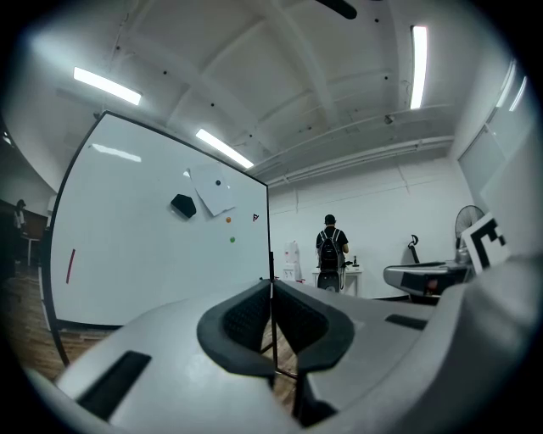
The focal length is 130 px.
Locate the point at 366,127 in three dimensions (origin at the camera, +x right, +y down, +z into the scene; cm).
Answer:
(209.4, -195.7, 207.7)

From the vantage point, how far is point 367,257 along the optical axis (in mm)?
2158

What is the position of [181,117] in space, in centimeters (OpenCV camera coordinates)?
(-192.0, -214.1, 200.3)

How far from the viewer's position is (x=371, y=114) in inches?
73.12

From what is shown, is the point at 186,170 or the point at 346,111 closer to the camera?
the point at 186,170

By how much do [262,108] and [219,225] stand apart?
270.4 cm

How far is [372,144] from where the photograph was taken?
7.595ft

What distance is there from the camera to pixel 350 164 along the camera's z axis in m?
2.381

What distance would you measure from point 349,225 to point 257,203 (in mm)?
2386

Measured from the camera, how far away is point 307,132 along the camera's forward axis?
9.092 feet

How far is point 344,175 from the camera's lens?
281.8 centimetres

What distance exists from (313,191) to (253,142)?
2004mm

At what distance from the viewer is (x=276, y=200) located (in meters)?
3.726

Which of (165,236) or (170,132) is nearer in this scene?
(165,236)

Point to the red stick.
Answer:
[69,266]

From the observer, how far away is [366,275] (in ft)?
6.837

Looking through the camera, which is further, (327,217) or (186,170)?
(327,217)

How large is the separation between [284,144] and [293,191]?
1.288 m
